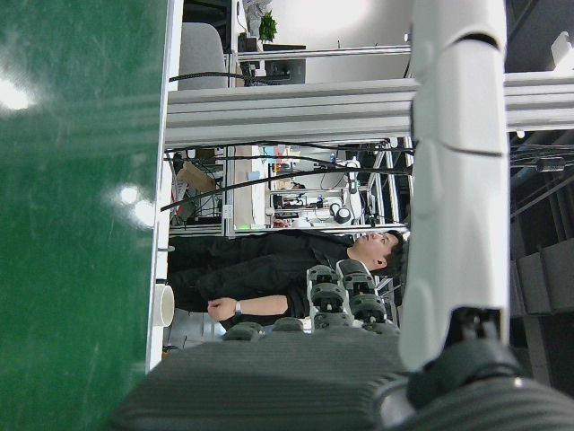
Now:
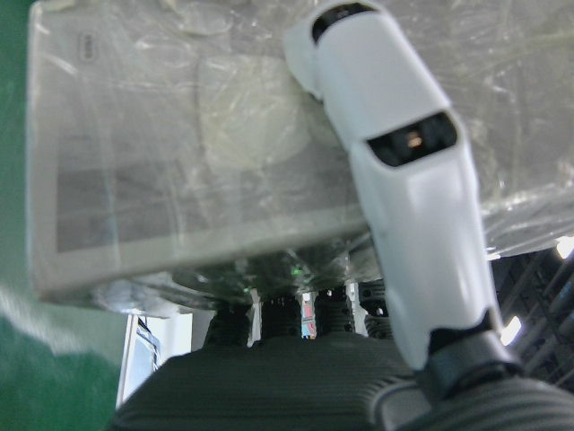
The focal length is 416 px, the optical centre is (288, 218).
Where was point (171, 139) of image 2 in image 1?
out of view
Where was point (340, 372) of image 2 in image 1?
on the gripper
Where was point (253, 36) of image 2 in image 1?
out of view
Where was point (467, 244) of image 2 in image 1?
moved
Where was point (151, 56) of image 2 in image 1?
out of view
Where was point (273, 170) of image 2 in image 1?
out of view
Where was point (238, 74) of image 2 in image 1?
out of view
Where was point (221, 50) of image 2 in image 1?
out of view
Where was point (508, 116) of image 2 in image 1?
out of view
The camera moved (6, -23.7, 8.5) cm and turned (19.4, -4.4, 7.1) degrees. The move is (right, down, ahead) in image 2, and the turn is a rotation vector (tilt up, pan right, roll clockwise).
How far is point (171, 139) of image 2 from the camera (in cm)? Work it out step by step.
In image 1: out of view, so can't triangulate
Depth by eye ≈ 8.7 cm
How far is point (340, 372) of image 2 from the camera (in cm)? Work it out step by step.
In image 1: it moves with the camera, so can't triangulate
Depth by eye ≈ 8.8 cm
